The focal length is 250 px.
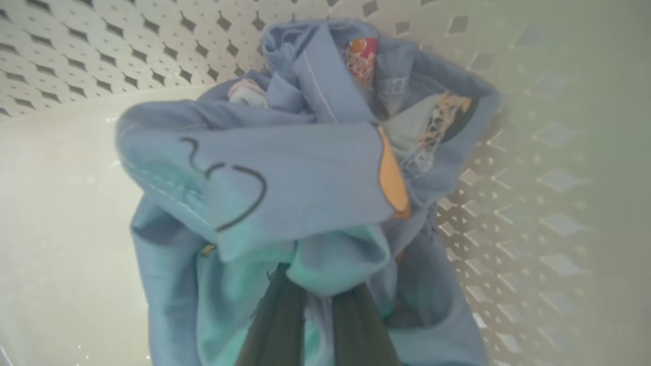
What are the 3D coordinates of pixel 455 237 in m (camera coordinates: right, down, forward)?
(0.091, 0.042, 0.170)

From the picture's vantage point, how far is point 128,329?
146 millimetres

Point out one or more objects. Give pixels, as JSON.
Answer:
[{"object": "clothes", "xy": [305, 178]}]

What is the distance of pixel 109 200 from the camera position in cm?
13.0

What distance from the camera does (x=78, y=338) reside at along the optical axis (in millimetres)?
139

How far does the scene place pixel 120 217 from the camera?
0.134 m

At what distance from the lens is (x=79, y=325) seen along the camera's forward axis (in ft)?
0.451

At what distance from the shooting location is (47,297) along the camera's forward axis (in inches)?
5.10

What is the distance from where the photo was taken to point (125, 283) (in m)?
0.141

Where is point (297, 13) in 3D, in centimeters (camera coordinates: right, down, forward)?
(-1.2, -7.8, 11.8)

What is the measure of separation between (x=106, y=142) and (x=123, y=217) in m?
0.041

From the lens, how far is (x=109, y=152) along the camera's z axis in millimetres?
124

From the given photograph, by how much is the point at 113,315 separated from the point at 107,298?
1.2 centimetres
